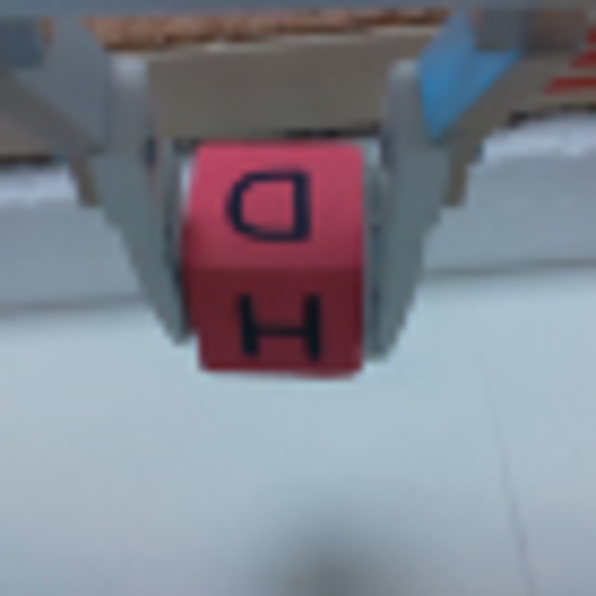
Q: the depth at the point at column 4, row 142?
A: 11.7 inches.
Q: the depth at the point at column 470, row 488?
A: 11.1 inches.
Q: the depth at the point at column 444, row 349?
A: 12.4 inches.
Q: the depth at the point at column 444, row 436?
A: 11.6 inches.
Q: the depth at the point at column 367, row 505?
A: 11.1 inches.
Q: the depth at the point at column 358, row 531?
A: 10.9 inches.
